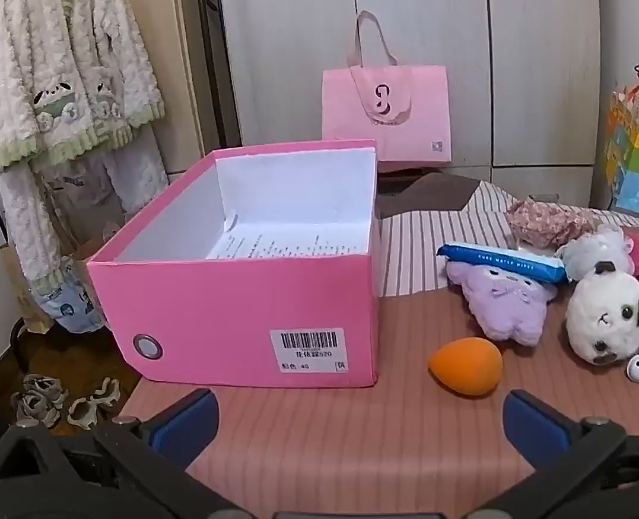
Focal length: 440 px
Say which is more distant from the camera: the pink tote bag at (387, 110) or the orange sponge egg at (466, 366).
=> The pink tote bag is more distant.
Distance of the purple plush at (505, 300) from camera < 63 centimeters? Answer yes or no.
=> Yes
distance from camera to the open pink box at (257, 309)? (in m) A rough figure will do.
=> It's about 0.28 meters away.
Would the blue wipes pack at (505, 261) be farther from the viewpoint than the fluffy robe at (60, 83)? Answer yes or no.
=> No
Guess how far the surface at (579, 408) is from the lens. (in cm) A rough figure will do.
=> Depth: 26 centimeters.
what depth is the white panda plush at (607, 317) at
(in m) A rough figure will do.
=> Looks like 0.26 meters.
